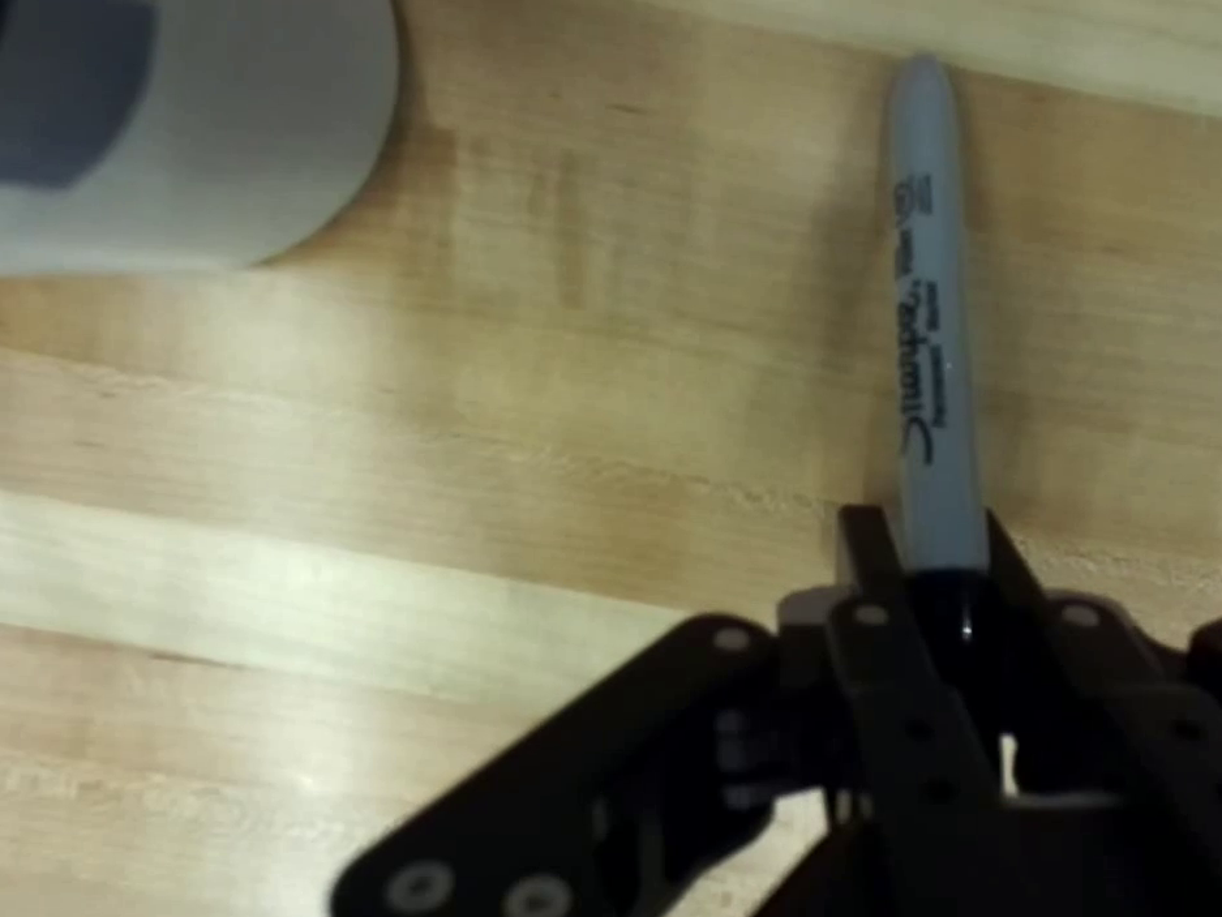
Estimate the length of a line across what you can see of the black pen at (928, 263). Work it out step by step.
Real span ~ 8.9 cm
Opposite edges: (920, 56), (942, 571)
Span in pixels = sqrt((942 - 920)**2 + (571 - 56)**2) = 515 px
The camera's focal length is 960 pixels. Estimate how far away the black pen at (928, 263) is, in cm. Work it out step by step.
Depth = focal length * real span / span in pixels = 960 * 8.9 / 515 = 16.6 cm
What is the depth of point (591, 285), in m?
0.176
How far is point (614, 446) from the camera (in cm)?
18.2
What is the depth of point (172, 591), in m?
0.187
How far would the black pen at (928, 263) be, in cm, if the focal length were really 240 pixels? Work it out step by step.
Depth = focal length * real span / span in pixels = 240 * 8.9 / 515 = 4.1 cm
